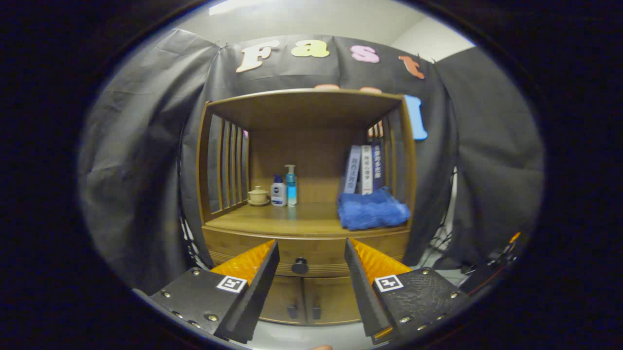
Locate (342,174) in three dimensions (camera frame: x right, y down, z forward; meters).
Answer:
(0.113, -0.031, 0.641)

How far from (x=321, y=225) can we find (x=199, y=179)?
347mm

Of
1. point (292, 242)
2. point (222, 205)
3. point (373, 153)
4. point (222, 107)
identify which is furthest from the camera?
point (373, 153)

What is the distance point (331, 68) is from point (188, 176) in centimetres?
100.5

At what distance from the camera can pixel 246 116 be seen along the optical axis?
0.49 m

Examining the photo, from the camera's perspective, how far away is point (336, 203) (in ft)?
2.11

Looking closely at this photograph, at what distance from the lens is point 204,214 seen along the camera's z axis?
34.9 centimetres

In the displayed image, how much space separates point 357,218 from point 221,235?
33.4 cm

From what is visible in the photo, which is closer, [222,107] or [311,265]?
[311,265]

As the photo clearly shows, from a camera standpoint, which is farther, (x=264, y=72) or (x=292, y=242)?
(x=264, y=72)

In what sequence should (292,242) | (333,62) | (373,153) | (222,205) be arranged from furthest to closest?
(333,62) > (373,153) > (222,205) > (292,242)

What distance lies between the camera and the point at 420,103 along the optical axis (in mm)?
693

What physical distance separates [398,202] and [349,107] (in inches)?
13.97

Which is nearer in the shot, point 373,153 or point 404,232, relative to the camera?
point 404,232

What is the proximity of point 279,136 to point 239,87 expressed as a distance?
471mm

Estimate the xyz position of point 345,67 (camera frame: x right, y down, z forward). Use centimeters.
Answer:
(17.3, -74.8, 66.9)

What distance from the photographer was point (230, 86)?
2.205ft

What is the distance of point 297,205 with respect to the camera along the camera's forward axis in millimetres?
608

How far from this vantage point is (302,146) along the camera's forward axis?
689mm

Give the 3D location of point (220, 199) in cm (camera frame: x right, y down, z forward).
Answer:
(-30.1, 6.5, 44.4)

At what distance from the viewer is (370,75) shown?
26.62 inches

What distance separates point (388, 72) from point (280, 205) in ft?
3.48

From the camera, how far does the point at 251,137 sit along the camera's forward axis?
68.0 centimetres
